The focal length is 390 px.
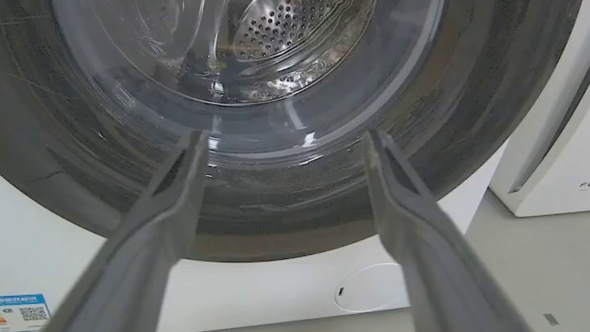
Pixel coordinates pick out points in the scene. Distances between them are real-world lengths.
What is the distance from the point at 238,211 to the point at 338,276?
212 millimetres

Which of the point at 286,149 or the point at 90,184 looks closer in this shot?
the point at 90,184

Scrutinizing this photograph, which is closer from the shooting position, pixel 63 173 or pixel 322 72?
pixel 63 173

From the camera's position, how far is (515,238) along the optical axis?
2.703ft

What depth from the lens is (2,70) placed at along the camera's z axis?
0.277 m

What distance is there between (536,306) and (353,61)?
1.936 feet

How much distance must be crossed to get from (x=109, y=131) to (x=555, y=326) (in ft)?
2.439

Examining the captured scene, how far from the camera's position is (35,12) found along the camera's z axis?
0.904 feet

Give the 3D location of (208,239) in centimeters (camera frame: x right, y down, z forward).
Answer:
(-8.7, 7.2, 40.3)

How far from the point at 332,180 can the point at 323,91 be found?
0.298 feet

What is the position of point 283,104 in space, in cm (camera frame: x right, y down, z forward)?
(-1.2, -6.3, 39.9)

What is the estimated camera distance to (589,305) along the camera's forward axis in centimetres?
70.6

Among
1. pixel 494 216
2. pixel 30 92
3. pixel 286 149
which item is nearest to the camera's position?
pixel 30 92

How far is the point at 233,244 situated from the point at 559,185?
720 mm

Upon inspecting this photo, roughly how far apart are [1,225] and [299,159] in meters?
0.304

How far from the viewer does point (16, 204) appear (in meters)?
0.378

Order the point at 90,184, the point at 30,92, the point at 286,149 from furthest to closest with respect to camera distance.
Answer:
the point at 286,149
the point at 90,184
the point at 30,92

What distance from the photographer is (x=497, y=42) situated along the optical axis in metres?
0.317

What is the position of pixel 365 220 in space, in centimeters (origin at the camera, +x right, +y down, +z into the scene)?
(7.2, 5.6, 41.3)

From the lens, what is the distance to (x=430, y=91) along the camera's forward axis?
1.183 ft

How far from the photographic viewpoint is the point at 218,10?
34.1 centimetres

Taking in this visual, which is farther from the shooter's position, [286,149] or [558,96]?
[558,96]

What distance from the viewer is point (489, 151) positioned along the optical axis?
37.7cm
